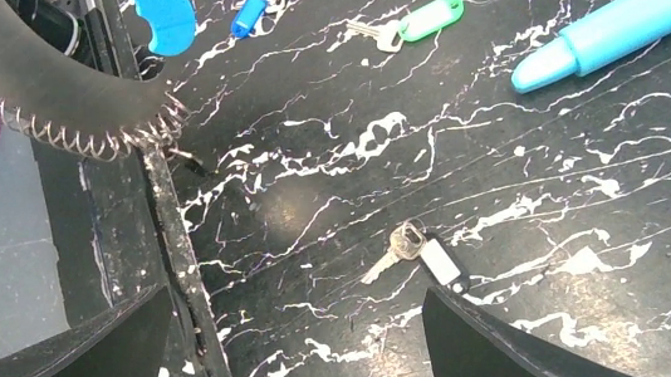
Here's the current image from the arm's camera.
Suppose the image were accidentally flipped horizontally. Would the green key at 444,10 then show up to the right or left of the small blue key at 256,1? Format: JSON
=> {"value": "left"}
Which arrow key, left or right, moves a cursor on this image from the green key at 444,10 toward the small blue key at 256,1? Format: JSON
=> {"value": "left"}
